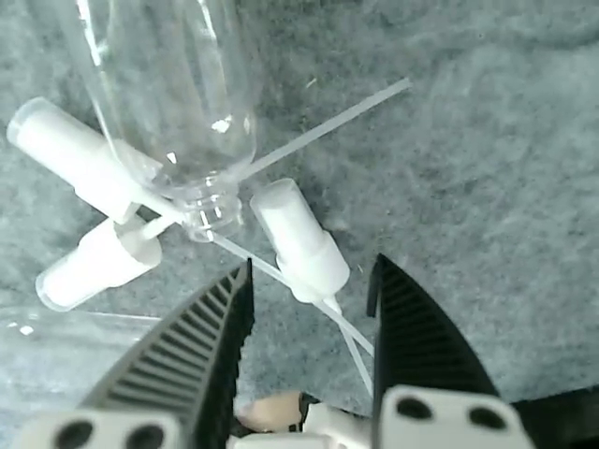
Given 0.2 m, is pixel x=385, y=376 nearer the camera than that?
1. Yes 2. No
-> 1
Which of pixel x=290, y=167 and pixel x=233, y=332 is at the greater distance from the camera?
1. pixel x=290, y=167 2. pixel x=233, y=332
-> 1
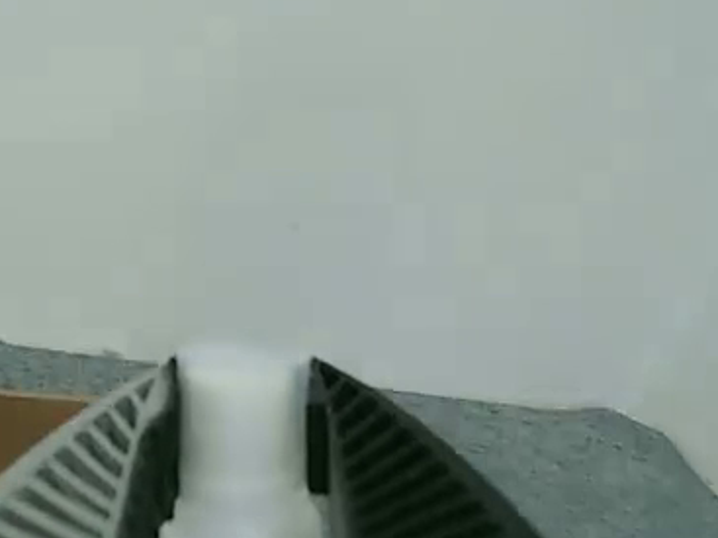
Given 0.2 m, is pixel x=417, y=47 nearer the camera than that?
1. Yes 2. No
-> 2
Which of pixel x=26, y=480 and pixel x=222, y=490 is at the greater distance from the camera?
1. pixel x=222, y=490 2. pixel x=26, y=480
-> 1
